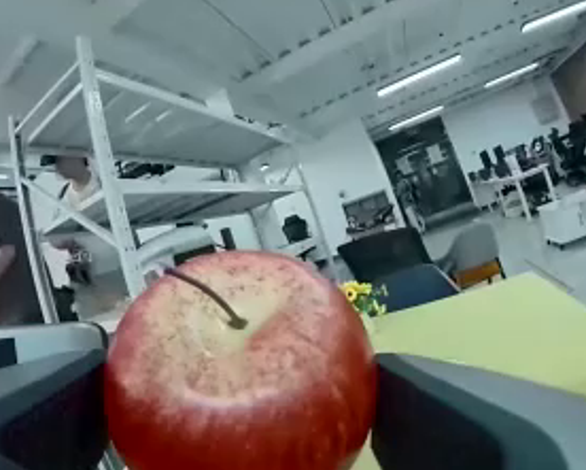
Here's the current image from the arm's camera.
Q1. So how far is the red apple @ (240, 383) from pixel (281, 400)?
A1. 0.01 metres

